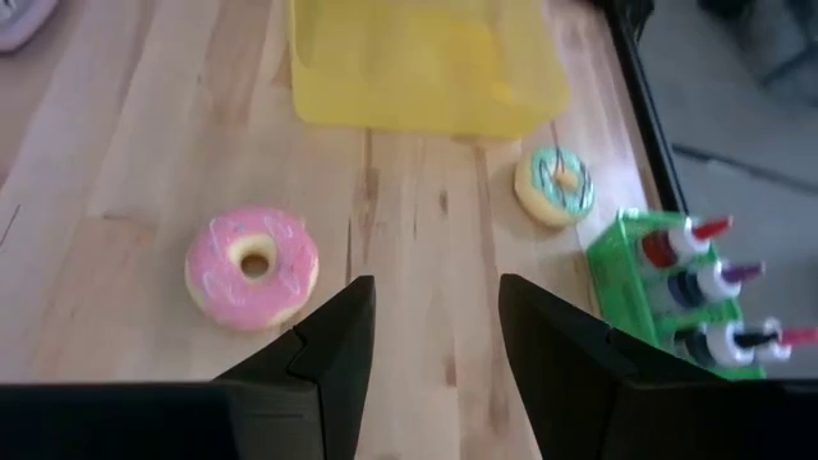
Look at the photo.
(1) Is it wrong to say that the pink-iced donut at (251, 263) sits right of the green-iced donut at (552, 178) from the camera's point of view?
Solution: yes
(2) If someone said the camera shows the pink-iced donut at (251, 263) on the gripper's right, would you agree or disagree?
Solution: disagree
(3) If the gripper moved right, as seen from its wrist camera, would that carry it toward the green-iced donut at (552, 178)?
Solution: yes
